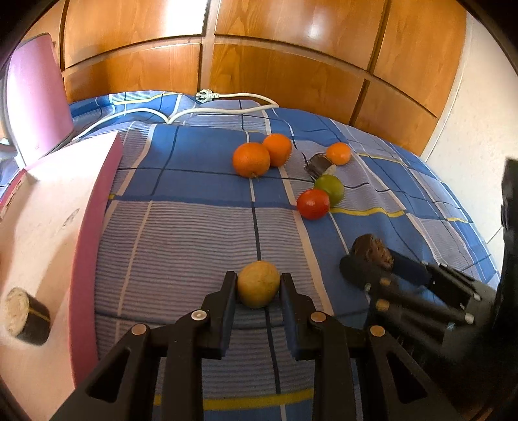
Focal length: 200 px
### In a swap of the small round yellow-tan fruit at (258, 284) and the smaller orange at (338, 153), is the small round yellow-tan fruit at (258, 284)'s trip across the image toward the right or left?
right

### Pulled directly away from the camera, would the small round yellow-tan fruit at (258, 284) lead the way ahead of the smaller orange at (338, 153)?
no

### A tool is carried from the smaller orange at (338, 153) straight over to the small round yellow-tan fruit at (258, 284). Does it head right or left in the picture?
left

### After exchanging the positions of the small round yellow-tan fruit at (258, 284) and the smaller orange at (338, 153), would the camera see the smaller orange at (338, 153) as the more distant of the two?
no

